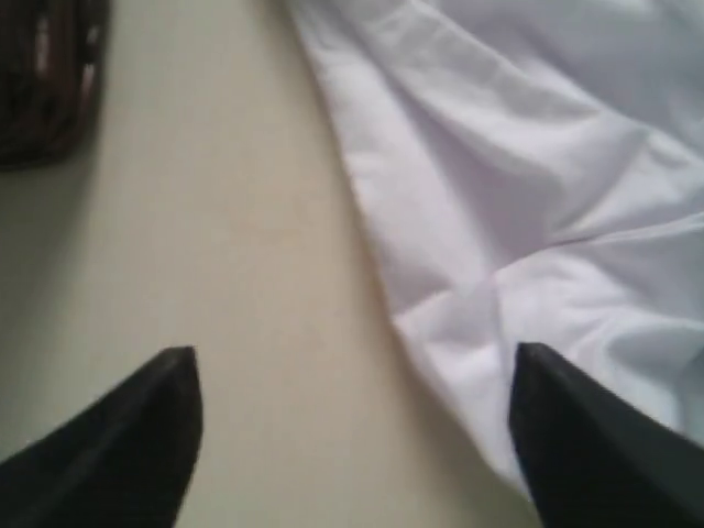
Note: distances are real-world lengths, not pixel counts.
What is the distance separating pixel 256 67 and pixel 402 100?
0.244 ft

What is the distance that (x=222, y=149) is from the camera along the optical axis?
0.262m

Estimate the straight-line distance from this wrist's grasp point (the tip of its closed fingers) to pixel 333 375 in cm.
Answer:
11.4

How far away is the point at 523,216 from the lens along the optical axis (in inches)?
9.05

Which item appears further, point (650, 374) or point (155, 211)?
point (155, 211)

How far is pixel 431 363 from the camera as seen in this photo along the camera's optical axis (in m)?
0.217

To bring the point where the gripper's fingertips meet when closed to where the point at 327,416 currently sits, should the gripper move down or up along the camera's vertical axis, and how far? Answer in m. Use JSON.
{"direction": "down", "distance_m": 0.042}

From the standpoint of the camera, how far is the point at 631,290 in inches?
8.57

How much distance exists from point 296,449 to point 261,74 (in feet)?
0.570

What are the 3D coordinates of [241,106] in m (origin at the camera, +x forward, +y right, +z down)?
(0.264, -0.053, -0.065)

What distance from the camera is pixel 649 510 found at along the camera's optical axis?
0.224 feet

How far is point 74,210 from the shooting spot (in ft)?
0.908

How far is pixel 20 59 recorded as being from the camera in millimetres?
229

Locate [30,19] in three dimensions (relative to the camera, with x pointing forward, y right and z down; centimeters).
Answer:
(22.7, -13.3, -9.2)

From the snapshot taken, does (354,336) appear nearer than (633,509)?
No

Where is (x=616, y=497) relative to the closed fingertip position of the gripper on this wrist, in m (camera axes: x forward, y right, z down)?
(-0.043, 0.036, 0.004)

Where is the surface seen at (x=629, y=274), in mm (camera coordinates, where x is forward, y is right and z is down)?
(218, 112, 14)

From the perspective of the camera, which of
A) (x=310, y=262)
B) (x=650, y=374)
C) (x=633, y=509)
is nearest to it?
(x=633, y=509)

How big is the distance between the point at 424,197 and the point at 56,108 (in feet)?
0.584

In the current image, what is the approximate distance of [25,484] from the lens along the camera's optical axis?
6.8cm

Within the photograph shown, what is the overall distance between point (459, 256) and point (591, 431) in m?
0.145

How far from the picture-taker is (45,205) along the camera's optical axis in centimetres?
28.2

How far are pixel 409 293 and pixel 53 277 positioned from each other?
0.177 metres

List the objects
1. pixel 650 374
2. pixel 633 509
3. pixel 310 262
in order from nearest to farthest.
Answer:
pixel 633 509
pixel 650 374
pixel 310 262

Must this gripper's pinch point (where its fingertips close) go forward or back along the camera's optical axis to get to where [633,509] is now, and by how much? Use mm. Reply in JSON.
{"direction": "back", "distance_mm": 47}

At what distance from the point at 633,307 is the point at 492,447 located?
0.256 ft

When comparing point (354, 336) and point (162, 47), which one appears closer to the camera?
point (354, 336)
